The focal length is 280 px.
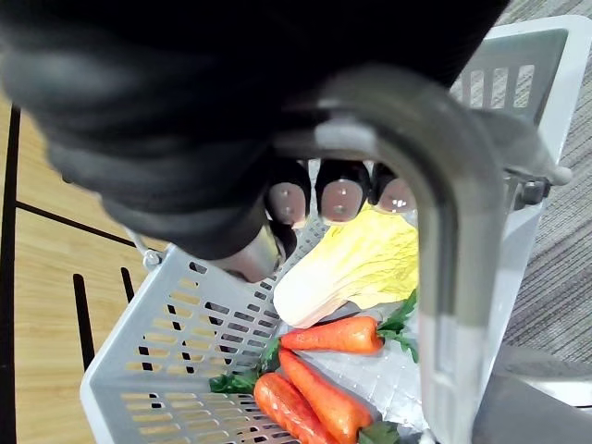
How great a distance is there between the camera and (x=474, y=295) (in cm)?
6.4

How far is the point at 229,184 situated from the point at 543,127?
167 mm

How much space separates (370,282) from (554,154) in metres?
0.210

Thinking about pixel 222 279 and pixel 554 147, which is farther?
pixel 222 279

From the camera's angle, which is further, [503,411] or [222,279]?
[222,279]

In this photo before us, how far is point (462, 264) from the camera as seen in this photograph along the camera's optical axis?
0.200 ft

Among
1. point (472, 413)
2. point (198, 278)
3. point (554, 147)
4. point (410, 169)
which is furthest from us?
point (198, 278)

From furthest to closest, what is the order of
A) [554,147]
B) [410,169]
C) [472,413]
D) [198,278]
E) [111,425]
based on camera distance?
1. [198,278]
2. [111,425]
3. [554,147]
4. [472,413]
5. [410,169]

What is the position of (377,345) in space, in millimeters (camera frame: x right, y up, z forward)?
(94, -120, 298)

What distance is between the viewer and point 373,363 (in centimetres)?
30.7

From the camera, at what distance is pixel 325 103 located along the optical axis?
55mm

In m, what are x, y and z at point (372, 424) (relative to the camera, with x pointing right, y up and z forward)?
(0.080, -0.185, 0.270)

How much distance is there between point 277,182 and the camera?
8.4 centimetres

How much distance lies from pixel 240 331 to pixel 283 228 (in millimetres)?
279

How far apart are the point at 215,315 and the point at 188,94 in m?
0.296

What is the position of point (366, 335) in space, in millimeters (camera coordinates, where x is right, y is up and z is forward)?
(82, -108, 296)

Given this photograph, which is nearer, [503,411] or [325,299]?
[503,411]

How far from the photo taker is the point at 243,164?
0.203 ft

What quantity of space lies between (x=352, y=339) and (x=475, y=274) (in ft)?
0.870

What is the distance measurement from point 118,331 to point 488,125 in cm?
28.3

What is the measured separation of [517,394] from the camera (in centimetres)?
16.1

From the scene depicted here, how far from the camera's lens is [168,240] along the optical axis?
74mm

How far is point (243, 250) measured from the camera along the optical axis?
0.084 meters
